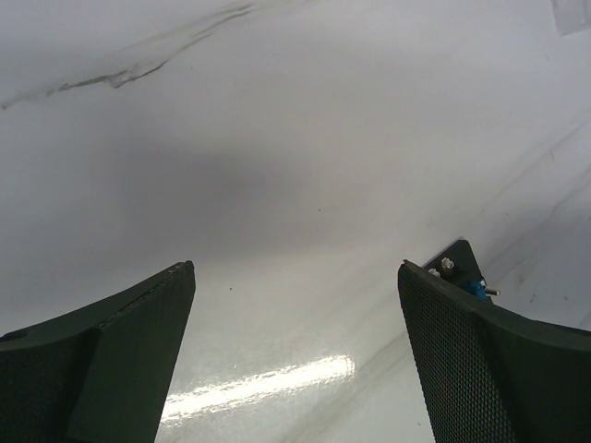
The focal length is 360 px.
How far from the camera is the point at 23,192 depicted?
16.7 cm

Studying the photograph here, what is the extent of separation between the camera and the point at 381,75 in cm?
25.4

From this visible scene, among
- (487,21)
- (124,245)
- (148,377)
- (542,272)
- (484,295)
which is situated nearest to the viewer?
(148,377)

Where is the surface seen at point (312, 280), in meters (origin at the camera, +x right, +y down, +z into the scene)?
(0.011, 0.036, 0.227)

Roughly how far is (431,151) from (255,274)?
0.534ft

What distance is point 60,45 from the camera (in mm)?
174

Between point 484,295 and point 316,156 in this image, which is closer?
point 316,156

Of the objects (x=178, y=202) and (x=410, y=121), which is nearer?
(x=178, y=202)

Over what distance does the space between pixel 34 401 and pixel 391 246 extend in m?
0.219

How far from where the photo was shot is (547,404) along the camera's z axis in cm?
5.6

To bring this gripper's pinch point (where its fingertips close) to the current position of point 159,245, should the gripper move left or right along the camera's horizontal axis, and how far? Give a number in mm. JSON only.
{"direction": "left", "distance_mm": 66}

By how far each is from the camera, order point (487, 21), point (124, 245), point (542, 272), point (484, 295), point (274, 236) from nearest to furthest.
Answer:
point (124, 245), point (274, 236), point (484, 295), point (487, 21), point (542, 272)

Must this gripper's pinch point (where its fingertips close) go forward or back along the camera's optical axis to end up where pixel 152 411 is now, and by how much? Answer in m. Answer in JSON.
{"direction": "back", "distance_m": 0.035}

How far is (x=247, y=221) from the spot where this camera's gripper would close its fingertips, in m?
0.067

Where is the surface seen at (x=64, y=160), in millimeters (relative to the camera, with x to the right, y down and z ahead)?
(-112, -31, 174)

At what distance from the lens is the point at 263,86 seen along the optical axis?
21.7 centimetres

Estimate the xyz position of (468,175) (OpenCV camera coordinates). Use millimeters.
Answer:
(138, -38, 287)

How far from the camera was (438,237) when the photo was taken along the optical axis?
272mm

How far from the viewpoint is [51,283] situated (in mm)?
170

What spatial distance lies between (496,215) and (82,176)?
11.76 inches

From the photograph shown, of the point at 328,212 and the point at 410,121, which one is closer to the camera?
the point at 328,212

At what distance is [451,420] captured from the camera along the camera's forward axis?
0.095 meters

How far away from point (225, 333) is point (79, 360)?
12.8cm

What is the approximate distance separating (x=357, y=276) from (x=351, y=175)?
0.220 ft

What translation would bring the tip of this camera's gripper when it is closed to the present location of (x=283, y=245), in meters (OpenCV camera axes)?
(-0.001, -0.005, 0.070)

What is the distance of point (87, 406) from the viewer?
0.083 metres

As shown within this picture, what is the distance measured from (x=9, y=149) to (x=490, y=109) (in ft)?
1.084
